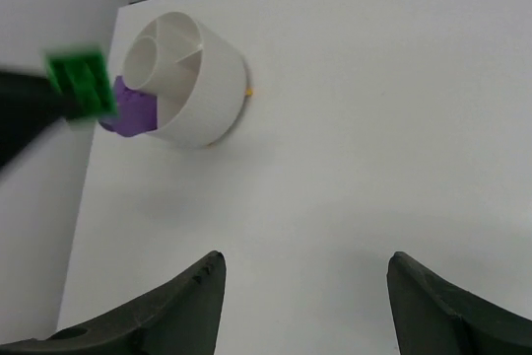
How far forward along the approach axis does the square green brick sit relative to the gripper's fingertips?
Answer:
134mm.
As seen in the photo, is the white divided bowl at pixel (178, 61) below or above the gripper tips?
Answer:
Above.
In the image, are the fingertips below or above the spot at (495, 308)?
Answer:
Above.
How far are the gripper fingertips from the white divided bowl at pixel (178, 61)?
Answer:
362mm.
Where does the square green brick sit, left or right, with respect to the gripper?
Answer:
Left.
